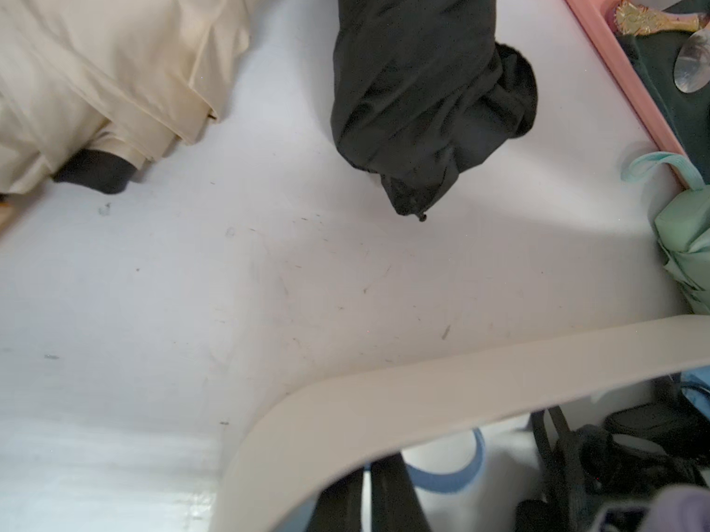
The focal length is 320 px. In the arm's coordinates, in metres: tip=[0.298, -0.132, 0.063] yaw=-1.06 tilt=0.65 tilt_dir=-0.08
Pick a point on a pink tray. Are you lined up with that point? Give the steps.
Pink tray: pixel (593, 5)
Going straight down, the gripper lands at: (323, 383)
Error right in the image: about 0.184 m
Error up in the image: about 0.217 m
Image right, in the arm's axes = (cos(yaw), sin(yaw)) = (cos(-1.06), sin(-1.06)) = (0.489, -0.872)
Image up, in the arm's axes = (-sin(yaw), cos(yaw)) = (0.872, 0.489)
Move = error right * image right + error up * image up = 0.184 * (0.489, -0.872) + 0.217 * (0.872, 0.489) = (0.279, -0.054) m
Target = tip + move = (0.298, -0.132) + (0.279, -0.054) = (0.577, -0.186) m
Length of the move = sqrt(0.279^2 + (-0.054)^2) = 0.284 m
Lined up (within 0.02 m)? 0.284 >= 0.02, so no
